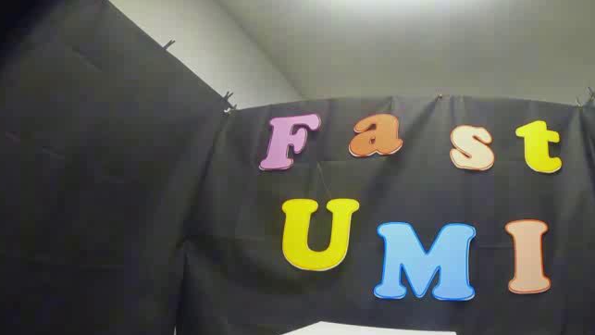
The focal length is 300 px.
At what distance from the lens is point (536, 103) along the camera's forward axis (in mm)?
1079

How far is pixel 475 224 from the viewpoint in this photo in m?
0.901

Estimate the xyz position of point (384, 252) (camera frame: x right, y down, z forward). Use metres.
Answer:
(0.297, 0.335, 0.978)

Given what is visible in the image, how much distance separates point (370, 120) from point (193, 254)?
1027 mm

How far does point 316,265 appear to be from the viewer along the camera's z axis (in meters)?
1.053

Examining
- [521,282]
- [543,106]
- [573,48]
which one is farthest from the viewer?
[573,48]

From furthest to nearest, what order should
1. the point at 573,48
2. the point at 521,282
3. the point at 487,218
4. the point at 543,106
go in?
the point at 573,48, the point at 543,106, the point at 487,218, the point at 521,282

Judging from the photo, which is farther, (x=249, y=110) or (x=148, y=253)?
(x=249, y=110)

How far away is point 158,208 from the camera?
121.5cm

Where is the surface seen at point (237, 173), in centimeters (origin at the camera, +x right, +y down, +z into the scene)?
(-28.3, 2.1, 141.6)

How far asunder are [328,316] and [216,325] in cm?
49.6

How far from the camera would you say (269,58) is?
284.3 centimetres

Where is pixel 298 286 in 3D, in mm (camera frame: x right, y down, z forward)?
(-15, 490, 1039)

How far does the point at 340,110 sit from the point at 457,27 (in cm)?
149.6

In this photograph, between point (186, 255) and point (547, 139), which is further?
point (186, 255)

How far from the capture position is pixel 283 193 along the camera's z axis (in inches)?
50.23

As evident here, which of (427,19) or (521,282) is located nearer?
(521,282)

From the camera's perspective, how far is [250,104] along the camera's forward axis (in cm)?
250.4

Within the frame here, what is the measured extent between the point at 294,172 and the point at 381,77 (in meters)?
1.888

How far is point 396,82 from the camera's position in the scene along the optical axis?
2.722 meters

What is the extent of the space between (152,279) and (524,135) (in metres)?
1.691

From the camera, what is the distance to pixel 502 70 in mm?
2120

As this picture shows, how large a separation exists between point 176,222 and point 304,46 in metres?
2.113
